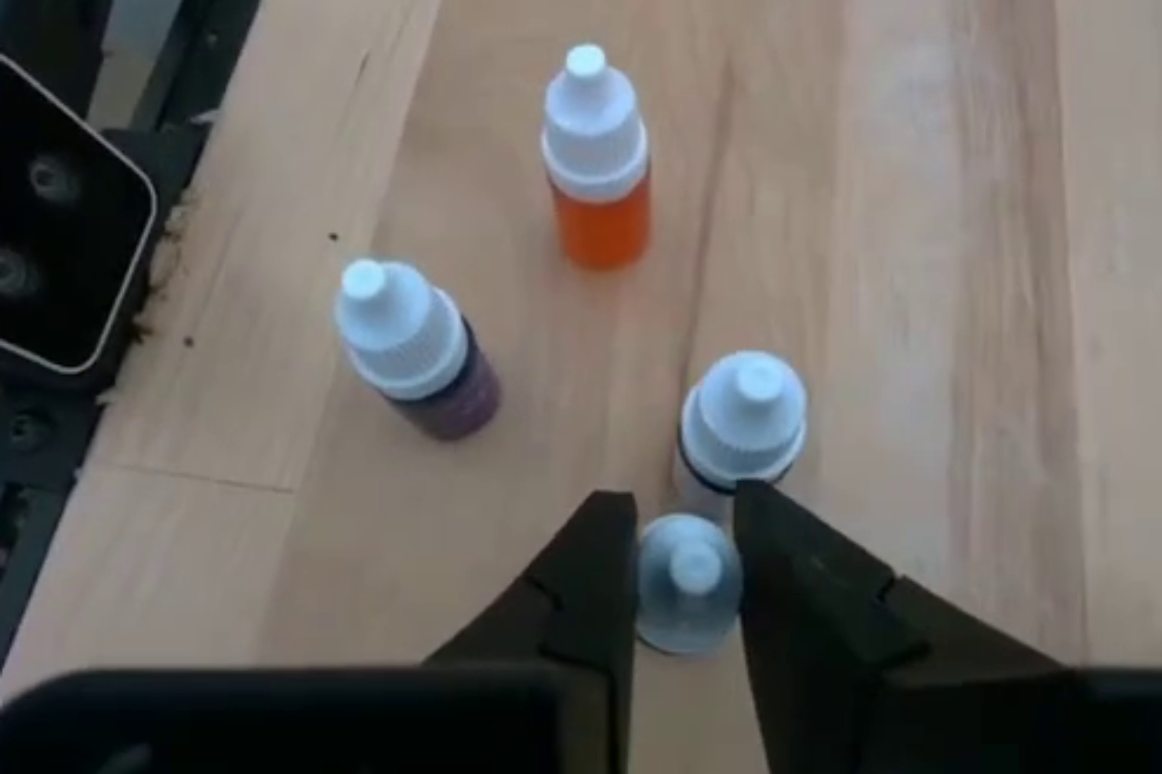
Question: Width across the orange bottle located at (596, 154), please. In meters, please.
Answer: 0.017 m

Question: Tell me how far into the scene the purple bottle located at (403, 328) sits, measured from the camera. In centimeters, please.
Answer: 10.7 cm

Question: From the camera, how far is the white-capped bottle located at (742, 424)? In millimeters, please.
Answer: 102 mm

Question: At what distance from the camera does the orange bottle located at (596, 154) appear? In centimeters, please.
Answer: 12.1 cm

